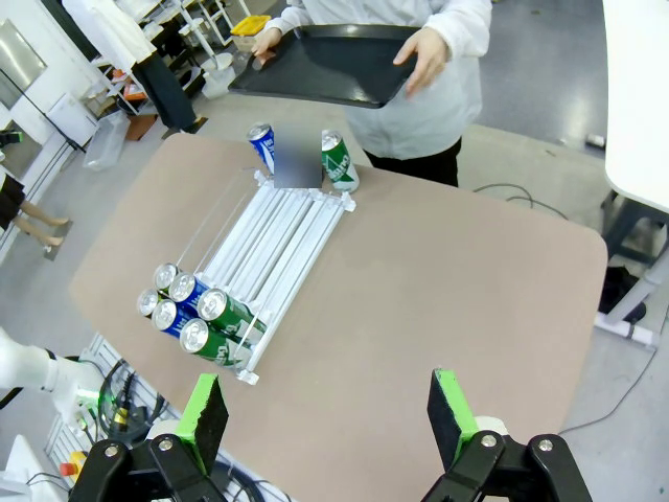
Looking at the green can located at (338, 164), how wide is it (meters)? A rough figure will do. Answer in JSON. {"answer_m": 0.05}
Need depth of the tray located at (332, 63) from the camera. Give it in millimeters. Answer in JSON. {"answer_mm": 672}
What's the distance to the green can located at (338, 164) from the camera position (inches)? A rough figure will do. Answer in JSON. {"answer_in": 26}
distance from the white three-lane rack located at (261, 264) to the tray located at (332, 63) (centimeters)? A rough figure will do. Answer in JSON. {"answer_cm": 41}
